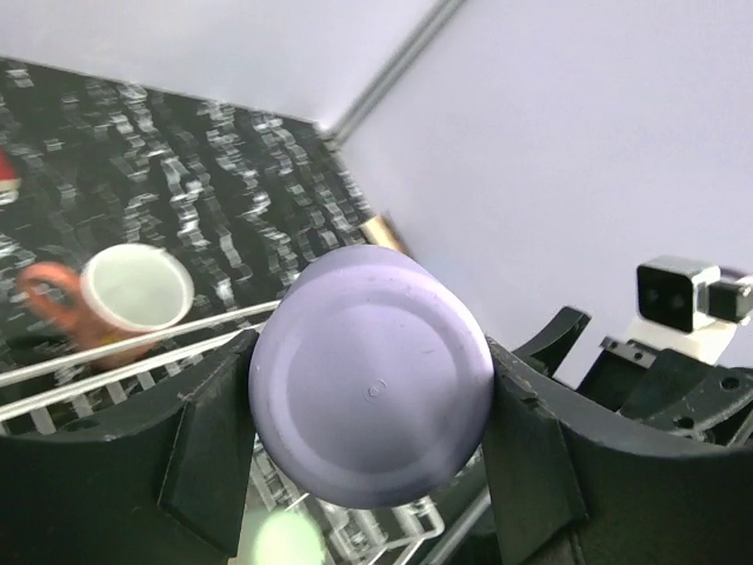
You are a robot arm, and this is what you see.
Tell me how wide the mauve cup @ column 372, row 385 is. Use meters. -> Looks like 0.058 meters.
Out of the mauve cup @ column 372, row 385 and the terracotta cup @ column 132, row 291, which one is the farther away? -> It's the terracotta cup.
How far does the terracotta cup @ column 132, row 291 sit from the mauve cup @ column 372, row 385 (meters)? -> They're about 0.353 meters apart.
